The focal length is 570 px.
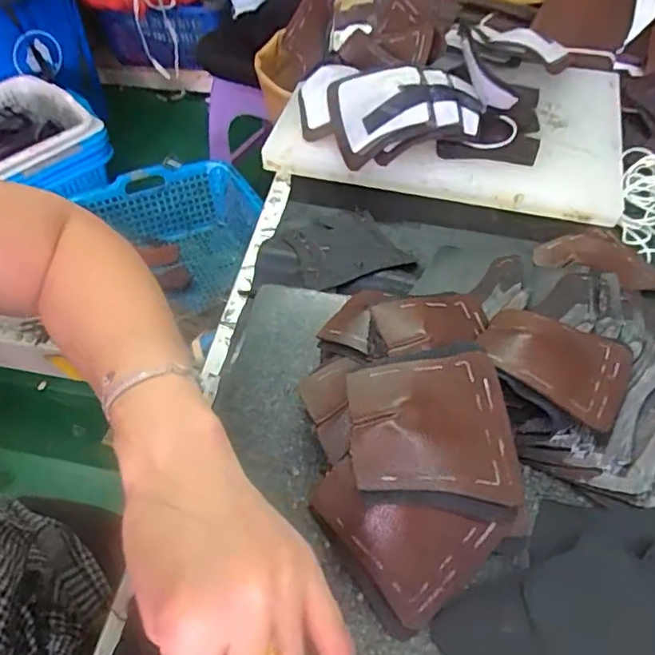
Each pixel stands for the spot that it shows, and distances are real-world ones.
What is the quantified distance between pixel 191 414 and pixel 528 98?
43.8cm

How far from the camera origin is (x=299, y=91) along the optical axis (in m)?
0.521

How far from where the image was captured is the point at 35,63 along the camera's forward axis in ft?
5.718

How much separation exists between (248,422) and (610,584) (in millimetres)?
201

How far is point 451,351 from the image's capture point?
31.2 cm

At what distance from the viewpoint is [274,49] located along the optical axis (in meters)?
0.823

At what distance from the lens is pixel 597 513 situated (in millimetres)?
296

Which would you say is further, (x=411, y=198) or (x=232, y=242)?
(x=232, y=242)

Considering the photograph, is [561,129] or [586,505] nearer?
[586,505]

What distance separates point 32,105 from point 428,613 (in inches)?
75.82

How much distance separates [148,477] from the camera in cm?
24.8

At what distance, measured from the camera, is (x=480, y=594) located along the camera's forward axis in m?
0.267

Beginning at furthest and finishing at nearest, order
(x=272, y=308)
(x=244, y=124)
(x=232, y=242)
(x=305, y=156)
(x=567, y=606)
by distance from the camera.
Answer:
(x=244, y=124) > (x=232, y=242) > (x=305, y=156) > (x=272, y=308) > (x=567, y=606)

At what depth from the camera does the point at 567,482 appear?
0.307 meters

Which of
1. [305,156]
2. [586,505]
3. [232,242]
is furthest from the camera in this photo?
[232,242]

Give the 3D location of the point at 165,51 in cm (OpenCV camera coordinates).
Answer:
(-58.0, -99.0, 204.5)

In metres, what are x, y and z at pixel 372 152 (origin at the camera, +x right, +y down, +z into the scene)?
(0.037, -0.142, 0.464)

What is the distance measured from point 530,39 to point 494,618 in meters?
0.517

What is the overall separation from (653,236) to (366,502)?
0.340 metres

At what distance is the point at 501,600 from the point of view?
0.263 m

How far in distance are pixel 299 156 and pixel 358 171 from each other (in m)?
0.053

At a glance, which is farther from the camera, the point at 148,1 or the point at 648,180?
the point at 148,1

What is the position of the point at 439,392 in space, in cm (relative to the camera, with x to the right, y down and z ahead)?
(5.7, 3.3, 29.0)
